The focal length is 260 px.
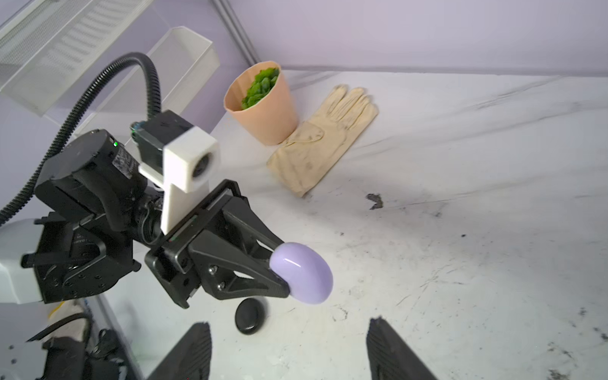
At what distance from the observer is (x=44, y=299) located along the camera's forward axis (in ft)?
0.726

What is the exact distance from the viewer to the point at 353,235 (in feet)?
1.336

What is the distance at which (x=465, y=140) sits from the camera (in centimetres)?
41.1

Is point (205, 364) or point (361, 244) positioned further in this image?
point (361, 244)

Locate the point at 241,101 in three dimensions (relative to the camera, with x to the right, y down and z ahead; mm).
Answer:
(-136, -178, 539)

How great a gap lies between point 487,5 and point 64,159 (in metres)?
0.573

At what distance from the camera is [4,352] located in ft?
0.982

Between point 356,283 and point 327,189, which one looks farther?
point 327,189

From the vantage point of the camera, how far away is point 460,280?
32.6cm

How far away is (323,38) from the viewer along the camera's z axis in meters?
0.611

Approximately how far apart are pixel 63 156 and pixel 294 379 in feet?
1.156

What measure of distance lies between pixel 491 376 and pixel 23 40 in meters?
0.825

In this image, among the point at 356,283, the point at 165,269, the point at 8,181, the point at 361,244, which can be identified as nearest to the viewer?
the point at 165,269

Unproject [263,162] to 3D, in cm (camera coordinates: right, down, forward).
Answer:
(-9.3, -5.8, 57.1)

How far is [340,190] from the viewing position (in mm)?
455

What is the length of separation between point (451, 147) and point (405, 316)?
9.74 inches

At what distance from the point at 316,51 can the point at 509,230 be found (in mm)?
543

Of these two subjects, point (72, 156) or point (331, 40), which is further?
point (331, 40)

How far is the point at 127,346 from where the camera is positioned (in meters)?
0.472

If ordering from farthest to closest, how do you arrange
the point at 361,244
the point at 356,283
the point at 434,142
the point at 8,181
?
the point at 8,181 → the point at 434,142 → the point at 361,244 → the point at 356,283

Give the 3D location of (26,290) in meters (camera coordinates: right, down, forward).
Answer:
(-0.250, 0.085, 0.213)

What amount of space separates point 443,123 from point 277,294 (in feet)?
1.291

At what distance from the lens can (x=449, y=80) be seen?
47.7 cm
